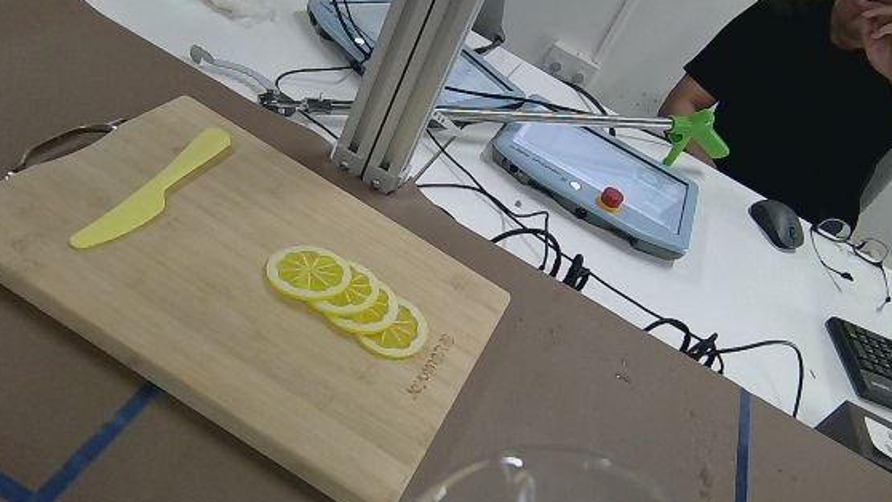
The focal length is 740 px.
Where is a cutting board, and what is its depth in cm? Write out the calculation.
Position in the image: (175, 298)
Edge pixels: (50, 163), (446, 412)
Apparent span = sqrt((446 - 50)^2 + (412 - 163)^2) = 468 px
Real span: about 32.3 cm
Distance = focal length * real span / apparent span = 740 * 32.3 / 468 = 51.1 cm
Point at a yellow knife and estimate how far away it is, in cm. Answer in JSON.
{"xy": [146, 202], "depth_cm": 51.8}
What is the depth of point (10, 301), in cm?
44.3
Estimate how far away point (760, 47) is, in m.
1.525
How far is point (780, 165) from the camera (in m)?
1.537
